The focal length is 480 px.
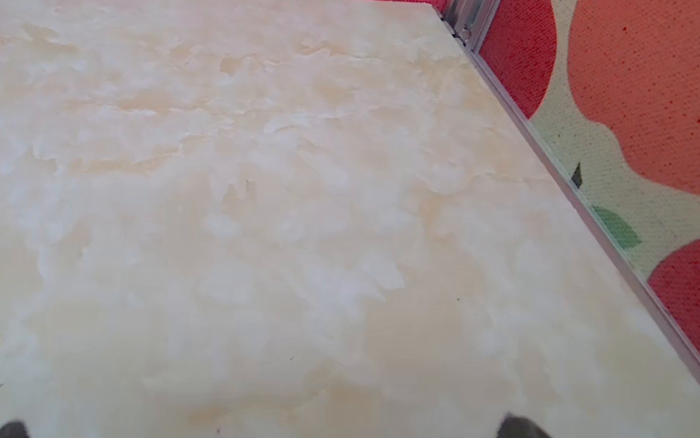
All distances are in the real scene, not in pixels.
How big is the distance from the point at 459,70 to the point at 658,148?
13.8cm

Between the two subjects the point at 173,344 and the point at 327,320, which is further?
the point at 327,320

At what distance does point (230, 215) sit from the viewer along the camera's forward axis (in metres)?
0.241

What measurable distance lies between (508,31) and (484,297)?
33.1 cm

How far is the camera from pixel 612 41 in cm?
39.7

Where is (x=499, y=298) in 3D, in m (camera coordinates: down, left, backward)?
(0.034, -0.069, -0.254)

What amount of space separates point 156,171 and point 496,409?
0.190 m

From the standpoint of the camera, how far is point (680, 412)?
0.240 metres

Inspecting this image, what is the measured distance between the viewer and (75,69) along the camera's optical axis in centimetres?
28.3

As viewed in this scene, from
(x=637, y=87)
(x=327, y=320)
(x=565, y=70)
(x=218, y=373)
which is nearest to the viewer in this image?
(x=218, y=373)

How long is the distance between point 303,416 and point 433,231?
0.399 ft

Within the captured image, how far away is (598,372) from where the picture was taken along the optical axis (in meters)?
0.242

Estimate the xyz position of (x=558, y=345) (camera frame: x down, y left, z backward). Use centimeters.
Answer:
(5.2, -9.0, -24.5)

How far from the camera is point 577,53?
1.387ft

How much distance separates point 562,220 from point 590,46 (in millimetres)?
183

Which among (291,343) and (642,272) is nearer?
(291,343)

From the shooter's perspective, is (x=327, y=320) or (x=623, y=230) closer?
(x=327, y=320)

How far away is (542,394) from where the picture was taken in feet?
0.743

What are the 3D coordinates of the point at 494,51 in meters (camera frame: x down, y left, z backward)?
(-0.161, -0.141, -0.515)

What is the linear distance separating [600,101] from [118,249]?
369 mm

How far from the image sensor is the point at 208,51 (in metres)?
0.331

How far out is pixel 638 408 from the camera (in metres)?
0.235

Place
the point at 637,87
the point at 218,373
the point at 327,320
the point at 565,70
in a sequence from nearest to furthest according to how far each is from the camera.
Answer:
the point at 218,373 < the point at 327,320 < the point at 637,87 < the point at 565,70
